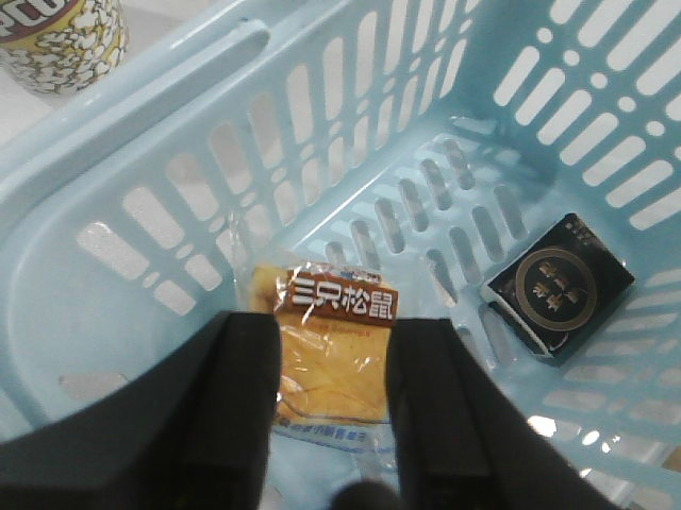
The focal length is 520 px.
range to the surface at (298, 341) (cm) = 25.5
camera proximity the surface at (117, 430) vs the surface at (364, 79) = surface at (117, 430)
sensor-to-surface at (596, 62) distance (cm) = 27.5
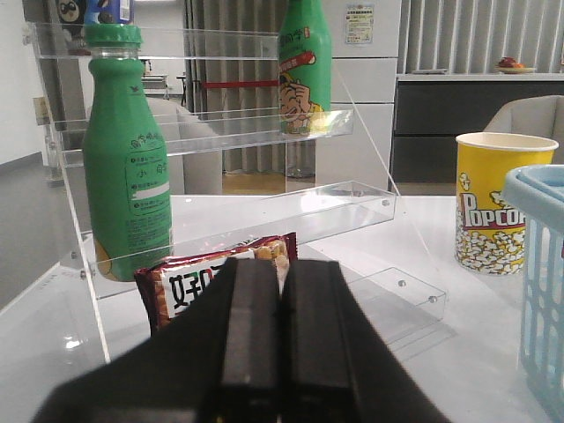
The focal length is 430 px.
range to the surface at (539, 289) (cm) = 35.3
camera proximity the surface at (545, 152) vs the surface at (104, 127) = surface at (104, 127)
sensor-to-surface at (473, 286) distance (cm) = 56.0
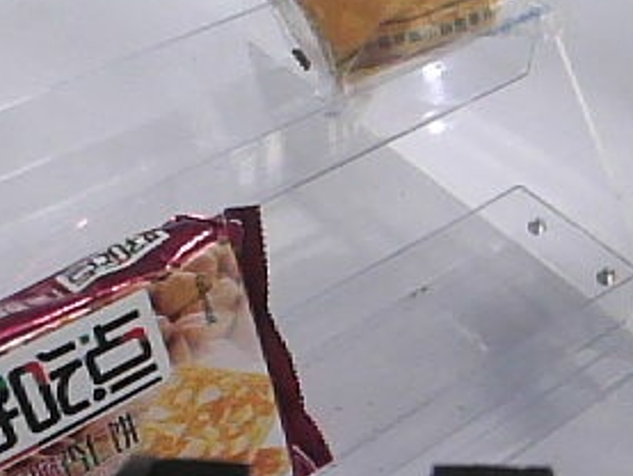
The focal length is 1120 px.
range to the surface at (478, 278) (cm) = 54.5
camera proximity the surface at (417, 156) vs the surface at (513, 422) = surface at (513, 422)
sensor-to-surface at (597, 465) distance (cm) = 46.1
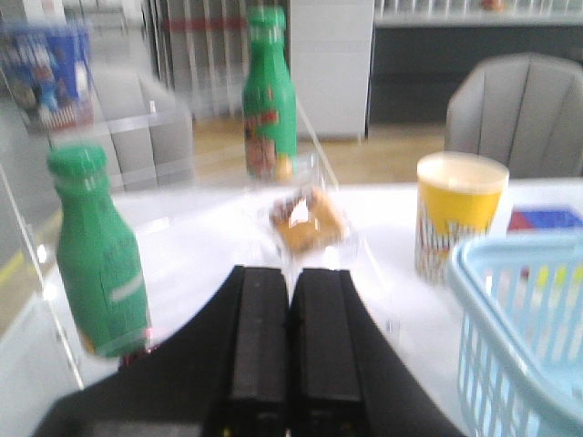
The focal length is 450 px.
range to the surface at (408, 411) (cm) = 6.8
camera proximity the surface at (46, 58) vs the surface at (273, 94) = surface at (46, 58)
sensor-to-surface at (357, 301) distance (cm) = 9.9
